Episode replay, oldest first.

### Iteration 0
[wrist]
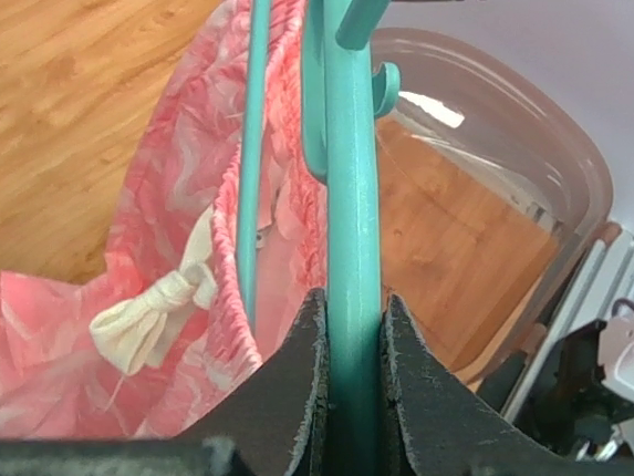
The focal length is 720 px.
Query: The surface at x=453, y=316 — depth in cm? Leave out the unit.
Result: 76.0
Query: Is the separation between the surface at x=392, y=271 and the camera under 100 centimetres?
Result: yep
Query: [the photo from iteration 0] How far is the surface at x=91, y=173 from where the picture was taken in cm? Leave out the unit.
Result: 73.9

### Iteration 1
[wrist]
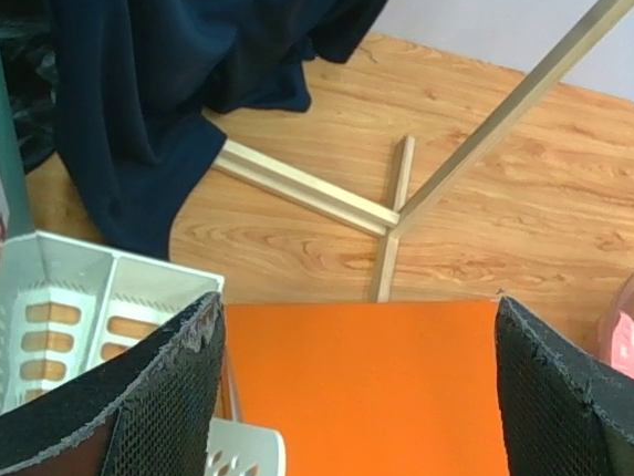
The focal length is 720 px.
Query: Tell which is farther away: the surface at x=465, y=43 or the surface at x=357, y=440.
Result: surface at x=465, y=43
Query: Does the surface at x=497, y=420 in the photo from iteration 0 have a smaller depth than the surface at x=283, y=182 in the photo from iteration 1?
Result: yep
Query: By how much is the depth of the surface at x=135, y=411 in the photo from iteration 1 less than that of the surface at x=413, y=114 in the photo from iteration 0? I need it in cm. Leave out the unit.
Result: 78.4
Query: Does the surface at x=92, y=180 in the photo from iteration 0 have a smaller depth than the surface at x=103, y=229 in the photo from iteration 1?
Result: nope
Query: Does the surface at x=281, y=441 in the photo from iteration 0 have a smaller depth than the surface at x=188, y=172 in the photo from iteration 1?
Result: yep
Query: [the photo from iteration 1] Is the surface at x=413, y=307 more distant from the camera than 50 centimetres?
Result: yep
